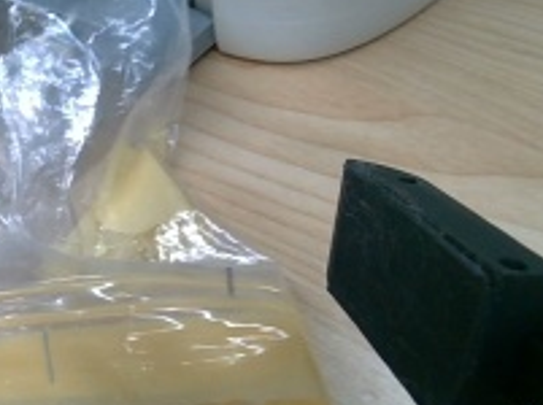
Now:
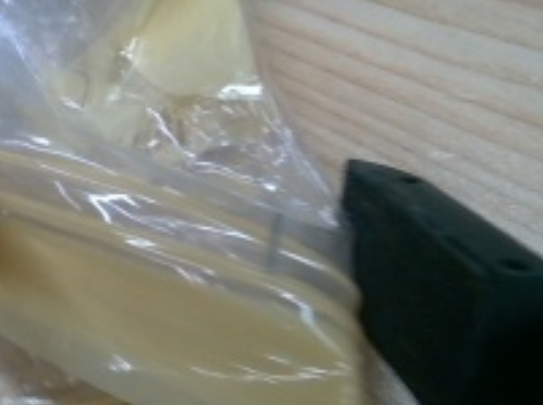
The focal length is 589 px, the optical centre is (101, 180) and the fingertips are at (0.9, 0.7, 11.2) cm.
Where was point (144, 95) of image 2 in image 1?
[119, 243]
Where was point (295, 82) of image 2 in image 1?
[233, 221]
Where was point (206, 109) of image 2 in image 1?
[164, 234]
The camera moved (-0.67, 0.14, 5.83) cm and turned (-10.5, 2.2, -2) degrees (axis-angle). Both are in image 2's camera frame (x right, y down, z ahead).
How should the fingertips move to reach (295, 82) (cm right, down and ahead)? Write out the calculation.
In image 1: (233, 221)
Lens distortion: small
With the camera's turn undone = (233, 221) rotated by (10.5, -2.2, 2) degrees = (210, 117)
Shift in x = 210 − 295 = -85 px
Pixels from centre = 210 − 101 = 109 px
Depth = (focal length × move right − pixels from centre × move ahead) ÷ shift = (589 × (-0.67) − 109 × 5.83) ÷ (-85) = (-394.63 − 635.47) ÷ (-85) = -1030.1 ÷ (-85) = 12.1 cm
Right of the camera = (x − centre x) × depth ÷ focal length = (295 − 101) × 12.1 ÷ 589 = 4.0 cm
Down from the camera = (y − centre y) × depth ÷ focal length = (82 − 180) × 12.1 ÷ 589 = -2.0 cm
Offset = (right, down, depth) − fingertips = (4.0, -2.0, 12.1) − (0.9, 0.7, 11.2) = (3.1, -2.7, 0.9) cm
Between the fingers? no
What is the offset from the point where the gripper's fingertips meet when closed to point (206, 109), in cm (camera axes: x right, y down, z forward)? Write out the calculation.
In image 1: (164, 234)
Lens distortion: small
With the camera's turn undone = (164, 234) rotated by (10.5, -2.2, 2) degrees = (141, 128)
Shift in x = 141 − 206 = -65 px
Pixels from centre = 141 − 101 = 40 px
Depth = (focal length × move right − pixels from centre × move ahead) ÷ shift = (589 × (-0.67) − 40 × 5.83) ÷ (-65) = (-394.63 − 233.2) ÷ (-65) = -627.83 ÷ (-65) = 9.7 cm
Right of the camera = (x − centre x) × depth ÷ focal length = (206 − 101) × 9.7 ÷ 589 = 1.7 cm
Down from the camera = (y − centre y) × depth ÷ focal length = (109 − 180) × 9.7 ÷ 589 = -1.2 cm
Offset = (right, down, depth) − fingertips = (1.7, -1.2, 9.7) − (0.9, 0.7, 11.2) = (0.8, -1.9, -1.5) cm
Between the fingers? no
